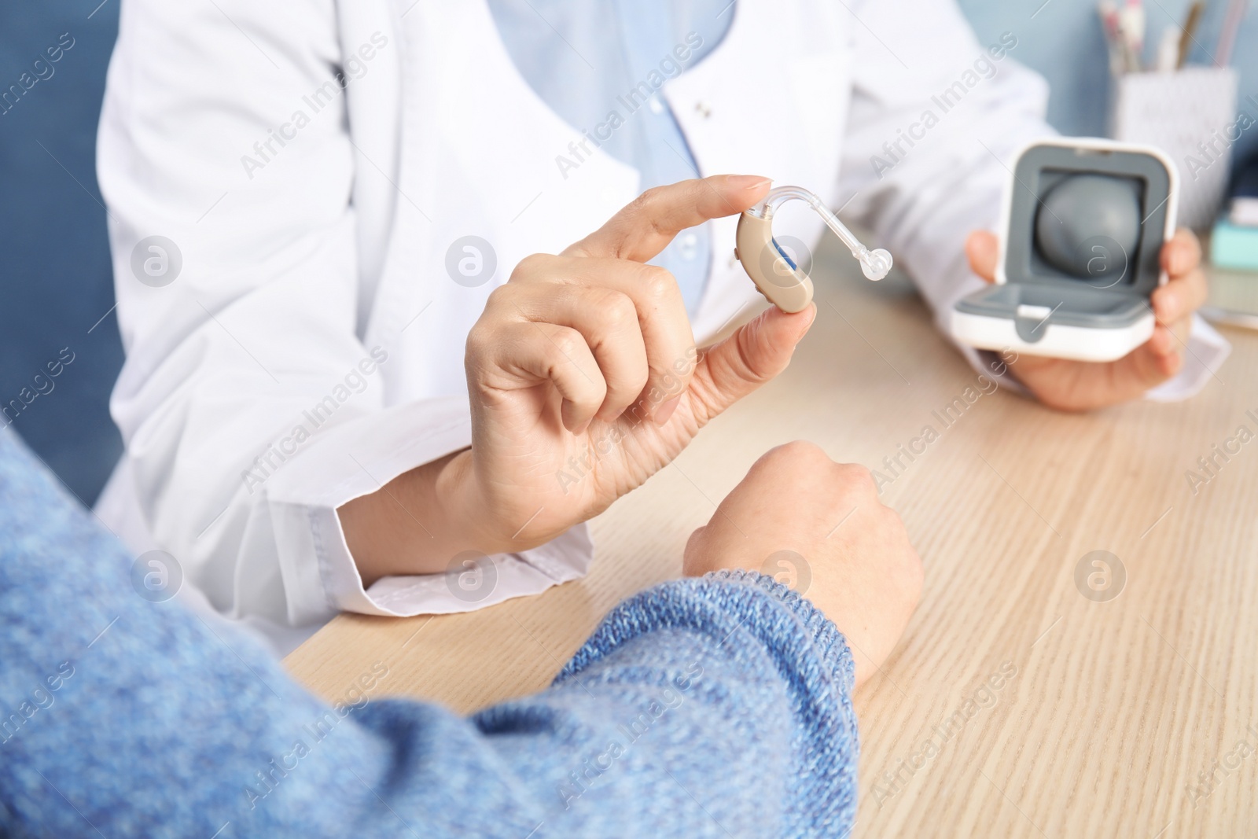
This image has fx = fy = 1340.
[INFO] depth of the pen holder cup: 84 centimetres
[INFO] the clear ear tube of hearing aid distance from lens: 41 centimetres
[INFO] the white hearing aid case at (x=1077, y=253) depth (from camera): 54 centimetres
